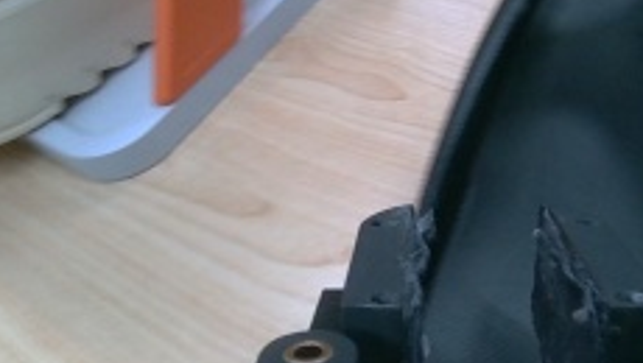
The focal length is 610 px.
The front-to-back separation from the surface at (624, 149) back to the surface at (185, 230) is 2.1 in.
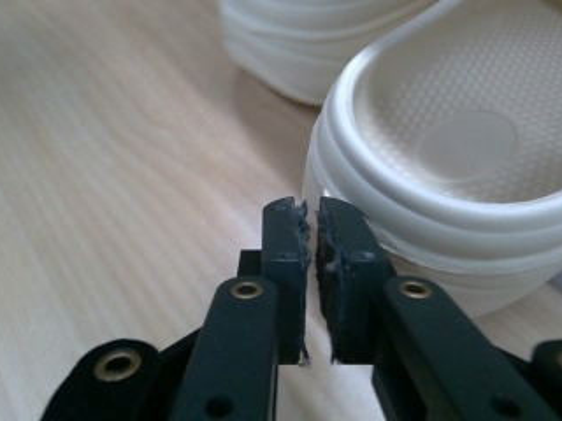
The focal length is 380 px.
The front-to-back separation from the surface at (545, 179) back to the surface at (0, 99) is 4.2 in.
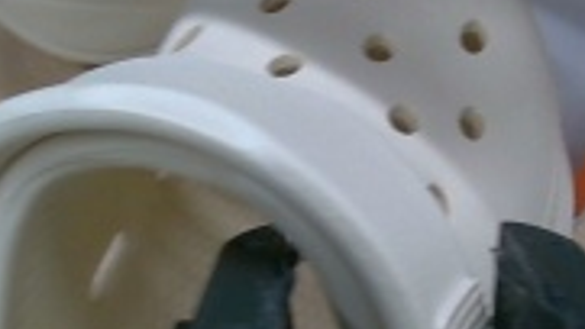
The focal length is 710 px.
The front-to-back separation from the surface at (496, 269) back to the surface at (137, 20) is 5.1 in.
